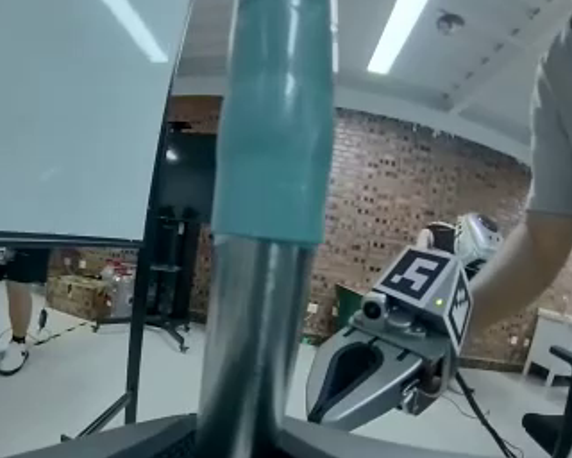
Taking depth into account, the point at (100,179) and the point at (451,328) are 53.3 centimeters apart.
The point at (100,179) has a depth from the camera of 41.0 centimeters.
Of the two, the point at (408,331) and the point at (102,262), the one nearest the camera is the point at (408,331).
In the real scene, the point at (102,262) and the point at (131,183) are separated by 273.2 centimeters, point to point.
